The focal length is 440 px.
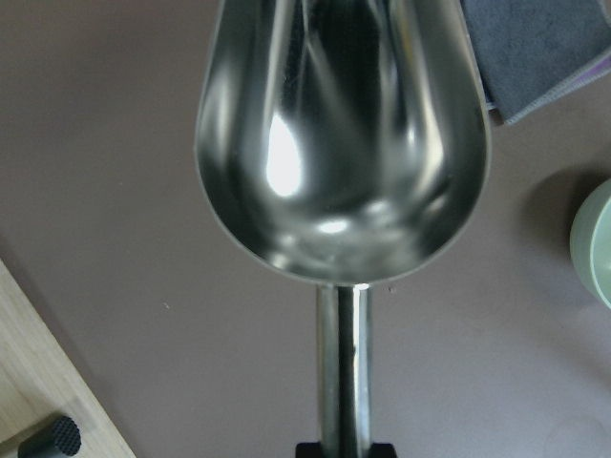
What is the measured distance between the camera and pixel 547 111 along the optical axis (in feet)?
1.258

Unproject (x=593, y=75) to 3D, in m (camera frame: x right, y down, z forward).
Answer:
(0.240, -0.127, 0.367)

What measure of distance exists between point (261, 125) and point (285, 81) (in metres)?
0.014

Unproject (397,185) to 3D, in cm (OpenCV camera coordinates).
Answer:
(2.6, -1.2, 12.6)

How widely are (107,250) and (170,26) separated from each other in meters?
0.182

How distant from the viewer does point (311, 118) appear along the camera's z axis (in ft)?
0.401

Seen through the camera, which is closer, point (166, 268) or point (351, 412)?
point (351, 412)

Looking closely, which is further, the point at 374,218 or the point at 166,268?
the point at 166,268

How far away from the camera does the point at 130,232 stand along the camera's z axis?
35.7 centimetres

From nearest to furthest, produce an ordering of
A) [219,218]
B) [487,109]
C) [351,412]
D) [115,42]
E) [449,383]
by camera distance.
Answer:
[351,412]
[219,218]
[115,42]
[487,109]
[449,383]

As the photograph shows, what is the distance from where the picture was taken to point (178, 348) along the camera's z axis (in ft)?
1.240

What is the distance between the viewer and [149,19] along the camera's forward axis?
1.091 feet

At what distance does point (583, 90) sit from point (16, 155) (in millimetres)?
471

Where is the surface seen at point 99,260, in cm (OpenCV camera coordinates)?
(-16.8, 2.6, 35.7)

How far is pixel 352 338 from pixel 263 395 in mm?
315

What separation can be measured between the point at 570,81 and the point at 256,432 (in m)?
0.406

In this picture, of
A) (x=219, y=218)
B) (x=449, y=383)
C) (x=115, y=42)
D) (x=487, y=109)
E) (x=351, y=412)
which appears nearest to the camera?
(x=351, y=412)

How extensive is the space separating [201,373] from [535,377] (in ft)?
1.038

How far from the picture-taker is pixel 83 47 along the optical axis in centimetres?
33.0

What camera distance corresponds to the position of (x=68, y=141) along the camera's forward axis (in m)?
0.340

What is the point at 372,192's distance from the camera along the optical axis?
12.6 cm

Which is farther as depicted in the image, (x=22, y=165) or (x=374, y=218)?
(x=22, y=165)

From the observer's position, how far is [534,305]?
41.5cm
